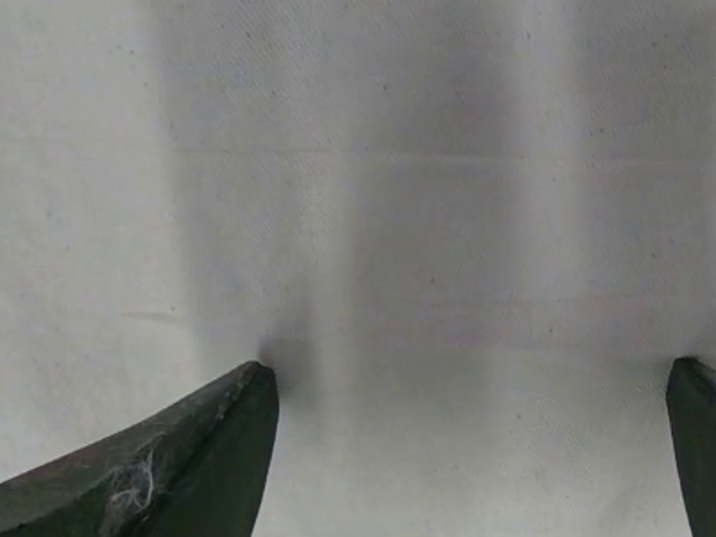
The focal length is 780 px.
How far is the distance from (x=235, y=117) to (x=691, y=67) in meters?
0.077

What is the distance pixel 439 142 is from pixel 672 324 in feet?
0.179

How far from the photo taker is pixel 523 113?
0.128 metres

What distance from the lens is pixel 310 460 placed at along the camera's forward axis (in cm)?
16.3

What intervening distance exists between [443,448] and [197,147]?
0.243ft

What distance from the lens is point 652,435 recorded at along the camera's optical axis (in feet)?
0.479

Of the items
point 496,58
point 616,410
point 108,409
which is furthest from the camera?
point 108,409

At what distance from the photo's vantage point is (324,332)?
15.1 centimetres

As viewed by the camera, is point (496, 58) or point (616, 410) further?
point (616, 410)

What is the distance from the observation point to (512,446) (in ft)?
0.501

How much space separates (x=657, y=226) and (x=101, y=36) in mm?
100

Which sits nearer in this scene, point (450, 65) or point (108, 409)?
point (450, 65)

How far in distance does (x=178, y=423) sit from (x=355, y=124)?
0.056 meters

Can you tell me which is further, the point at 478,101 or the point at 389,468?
the point at 389,468

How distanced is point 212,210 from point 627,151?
74 mm

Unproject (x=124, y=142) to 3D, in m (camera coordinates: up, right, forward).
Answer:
(0.022, -0.040, 0.144)

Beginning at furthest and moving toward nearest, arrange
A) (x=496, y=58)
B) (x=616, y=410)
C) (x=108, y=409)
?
(x=108, y=409) → (x=616, y=410) → (x=496, y=58)

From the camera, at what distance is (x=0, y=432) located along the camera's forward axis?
0.573ft

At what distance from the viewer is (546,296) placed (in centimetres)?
13.9

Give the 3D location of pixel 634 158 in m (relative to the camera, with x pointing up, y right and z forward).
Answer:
(0.019, 0.047, 0.126)

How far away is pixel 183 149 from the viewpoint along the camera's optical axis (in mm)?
142

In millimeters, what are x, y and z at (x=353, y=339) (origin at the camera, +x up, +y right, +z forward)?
(-13, 0, 150)

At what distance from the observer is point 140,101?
0.140 m
